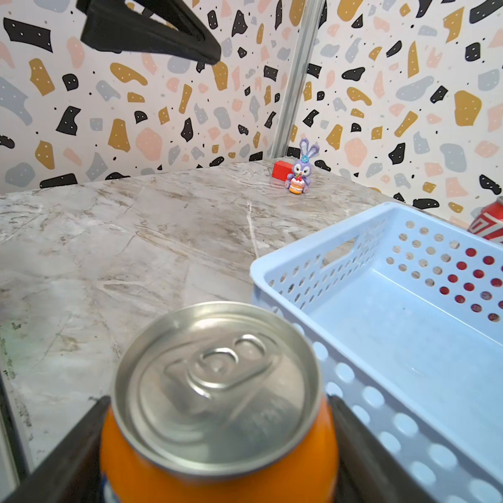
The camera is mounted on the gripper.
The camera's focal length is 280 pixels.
1. How much does the wrist need to advance for the fingertips to be even with the pale blue basket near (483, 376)?
~4.4 inches
2. Left or right: which way must the jaws travel to line up with the pale blue basket?
right
